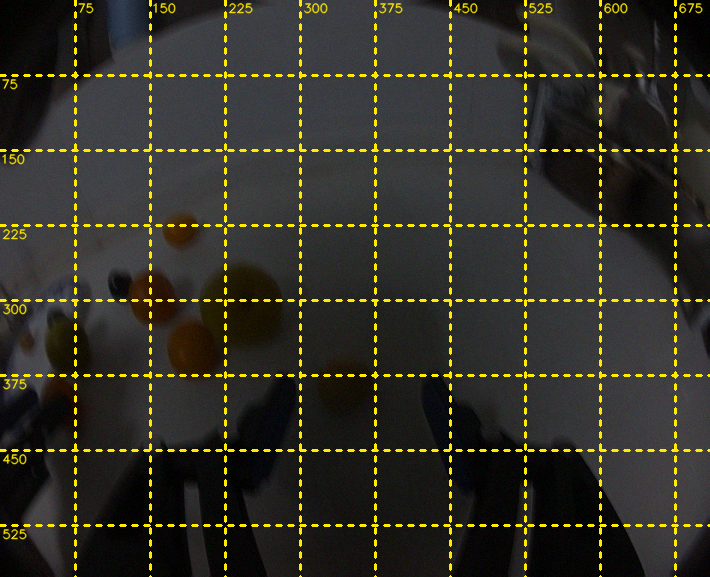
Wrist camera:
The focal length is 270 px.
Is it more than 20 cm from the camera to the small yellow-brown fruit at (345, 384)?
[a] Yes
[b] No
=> b
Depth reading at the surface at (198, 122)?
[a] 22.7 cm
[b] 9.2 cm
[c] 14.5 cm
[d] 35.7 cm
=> a
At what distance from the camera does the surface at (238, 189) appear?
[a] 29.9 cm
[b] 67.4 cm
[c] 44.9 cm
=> a
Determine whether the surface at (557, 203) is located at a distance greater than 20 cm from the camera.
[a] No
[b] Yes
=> b
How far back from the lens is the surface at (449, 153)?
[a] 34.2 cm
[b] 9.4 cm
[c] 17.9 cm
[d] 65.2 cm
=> a
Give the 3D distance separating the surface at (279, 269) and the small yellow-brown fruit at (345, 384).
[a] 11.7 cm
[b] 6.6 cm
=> a
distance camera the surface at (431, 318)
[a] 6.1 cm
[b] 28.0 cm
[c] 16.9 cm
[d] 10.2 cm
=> c
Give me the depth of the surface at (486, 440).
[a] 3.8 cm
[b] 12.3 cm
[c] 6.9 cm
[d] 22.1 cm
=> c
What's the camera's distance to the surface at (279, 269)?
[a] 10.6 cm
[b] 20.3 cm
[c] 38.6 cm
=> b
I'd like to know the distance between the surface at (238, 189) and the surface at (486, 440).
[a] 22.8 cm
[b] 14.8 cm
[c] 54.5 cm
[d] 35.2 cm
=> d
